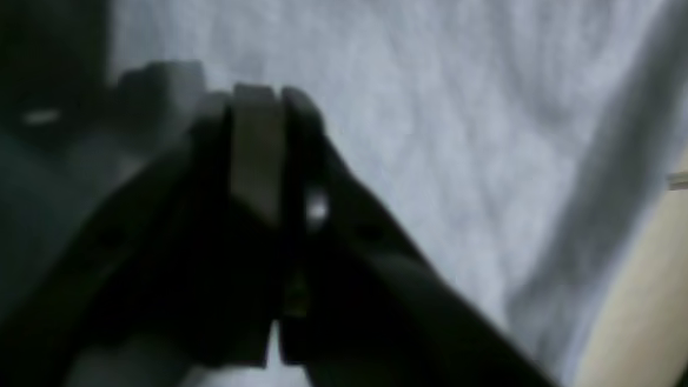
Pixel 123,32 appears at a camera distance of 6.3 inches.
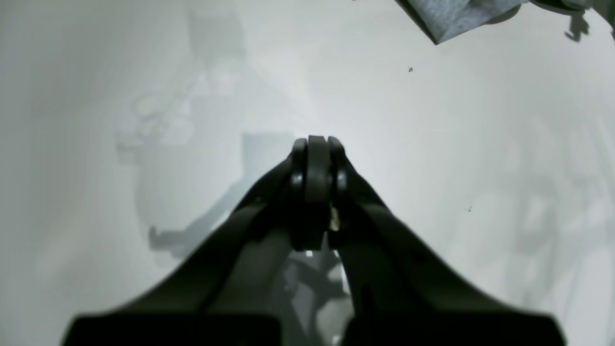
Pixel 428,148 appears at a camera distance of 8.1 inches.
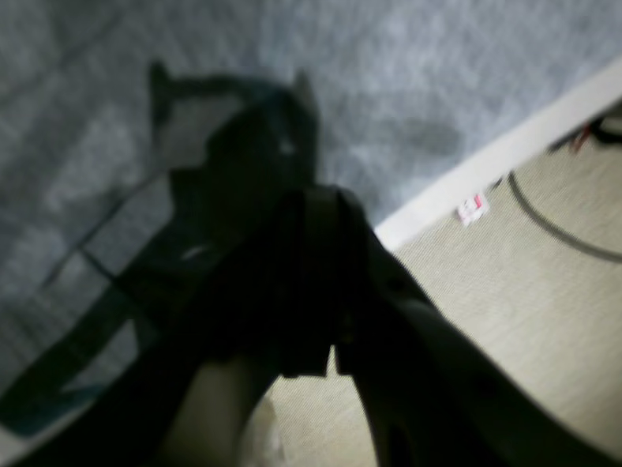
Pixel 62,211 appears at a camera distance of 4.8 inches.
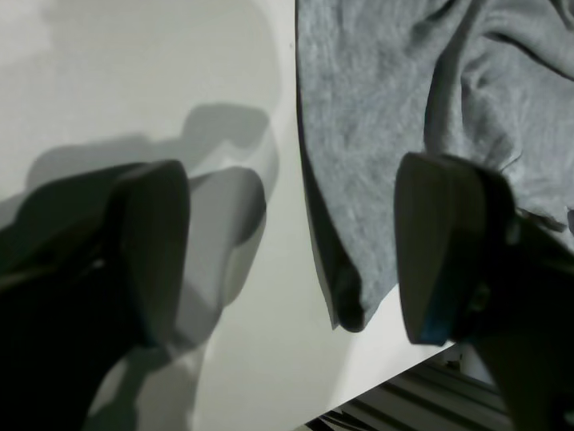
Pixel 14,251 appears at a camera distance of 4.2 inches.
